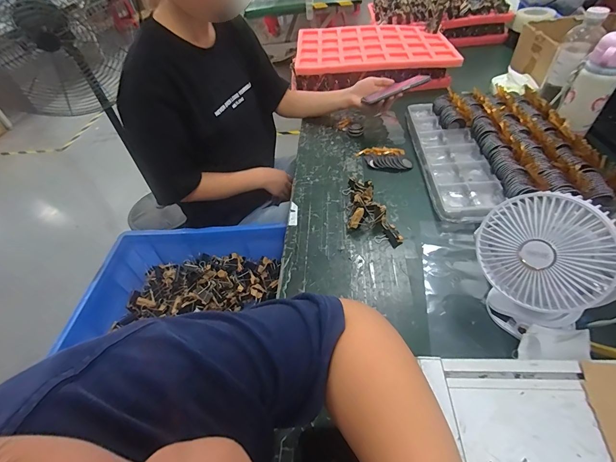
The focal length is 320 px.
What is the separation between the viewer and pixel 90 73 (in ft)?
4.142

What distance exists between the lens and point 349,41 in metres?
1.104

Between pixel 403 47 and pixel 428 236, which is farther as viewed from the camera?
pixel 403 47

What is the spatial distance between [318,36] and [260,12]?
1448mm

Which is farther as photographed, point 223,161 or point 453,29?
point 453,29

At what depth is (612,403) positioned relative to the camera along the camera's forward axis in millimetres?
260

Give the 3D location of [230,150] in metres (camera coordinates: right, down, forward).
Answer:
(-0.190, -0.198, 0.784)

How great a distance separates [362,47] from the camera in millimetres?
1056

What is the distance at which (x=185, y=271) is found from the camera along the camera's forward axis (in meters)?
0.770

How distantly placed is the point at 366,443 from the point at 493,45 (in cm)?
149.6

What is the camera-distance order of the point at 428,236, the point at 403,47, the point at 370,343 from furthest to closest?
the point at 403,47
the point at 428,236
the point at 370,343

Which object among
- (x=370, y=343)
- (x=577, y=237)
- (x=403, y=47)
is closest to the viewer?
(x=370, y=343)

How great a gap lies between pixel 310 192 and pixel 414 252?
0.882 feet

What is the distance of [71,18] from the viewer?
115.5 centimetres

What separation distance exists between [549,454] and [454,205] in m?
0.452

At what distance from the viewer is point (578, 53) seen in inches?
29.04

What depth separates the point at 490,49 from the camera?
126.3 centimetres

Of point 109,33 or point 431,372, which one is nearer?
point 431,372

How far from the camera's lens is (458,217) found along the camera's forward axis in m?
0.594

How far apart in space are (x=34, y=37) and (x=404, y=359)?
1.468 metres

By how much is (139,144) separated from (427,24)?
42.08 inches

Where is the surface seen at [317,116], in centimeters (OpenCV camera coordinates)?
(2.7, -33.7, 93.9)

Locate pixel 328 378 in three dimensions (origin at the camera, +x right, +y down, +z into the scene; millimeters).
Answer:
(17, 125, 271)
